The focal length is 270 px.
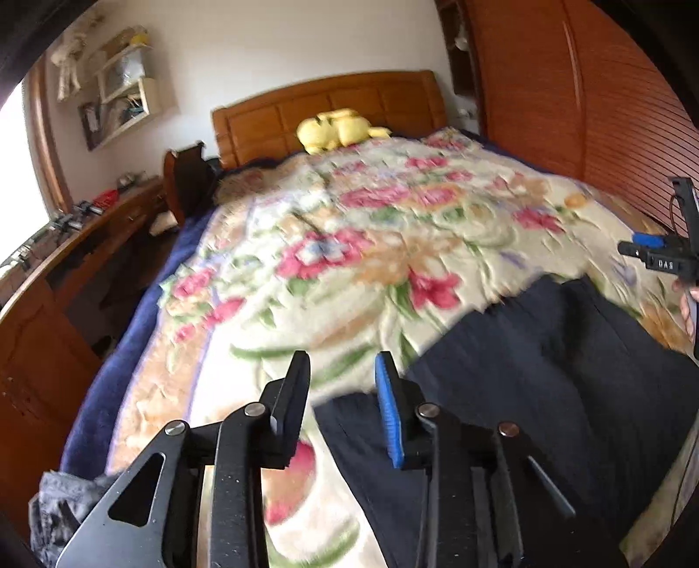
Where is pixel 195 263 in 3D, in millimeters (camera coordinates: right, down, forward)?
(-379, -76, 621)

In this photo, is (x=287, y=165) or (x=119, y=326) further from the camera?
(x=287, y=165)

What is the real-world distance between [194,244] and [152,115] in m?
1.18

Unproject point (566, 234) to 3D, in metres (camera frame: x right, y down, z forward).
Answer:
(0.477, -0.123, 0.415)

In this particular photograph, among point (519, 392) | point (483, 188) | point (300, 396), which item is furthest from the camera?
point (483, 188)

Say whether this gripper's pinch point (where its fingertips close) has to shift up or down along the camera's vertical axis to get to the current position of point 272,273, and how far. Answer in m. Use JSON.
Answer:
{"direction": "up", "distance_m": 0.072}

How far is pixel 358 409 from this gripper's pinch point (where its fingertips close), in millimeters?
143

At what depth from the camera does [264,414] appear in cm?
7.5

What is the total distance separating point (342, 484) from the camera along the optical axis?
0.20 m

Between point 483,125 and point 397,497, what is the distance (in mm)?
1606

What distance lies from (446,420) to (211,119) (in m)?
1.75

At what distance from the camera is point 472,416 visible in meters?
0.21

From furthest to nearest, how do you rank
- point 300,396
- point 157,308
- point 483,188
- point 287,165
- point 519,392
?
point 287,165
point 483,188
point 157,308
point 519,392
point 300,396

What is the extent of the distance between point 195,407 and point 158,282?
0.45 meters

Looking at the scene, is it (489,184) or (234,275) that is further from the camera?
(489,184)

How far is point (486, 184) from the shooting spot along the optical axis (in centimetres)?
66.4

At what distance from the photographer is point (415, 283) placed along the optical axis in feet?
1.32

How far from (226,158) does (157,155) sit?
1.814 ft

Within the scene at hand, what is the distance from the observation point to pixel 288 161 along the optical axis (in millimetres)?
1203

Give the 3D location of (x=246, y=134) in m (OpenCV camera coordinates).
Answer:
(-0.544, -0.903, 1.276)

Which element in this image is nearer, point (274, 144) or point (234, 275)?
point (234, 275)

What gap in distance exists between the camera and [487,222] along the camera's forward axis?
0.50 meters

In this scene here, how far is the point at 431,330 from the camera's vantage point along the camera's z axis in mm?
326

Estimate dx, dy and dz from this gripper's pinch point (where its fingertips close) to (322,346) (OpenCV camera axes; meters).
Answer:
(-0.025, 0.034, 0.207)

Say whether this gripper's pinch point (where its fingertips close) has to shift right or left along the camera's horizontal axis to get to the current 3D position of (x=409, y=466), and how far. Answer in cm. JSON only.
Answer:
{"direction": "right", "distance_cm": 2.0}

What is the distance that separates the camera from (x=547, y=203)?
1.688 ft

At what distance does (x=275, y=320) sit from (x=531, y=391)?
34.9 cm
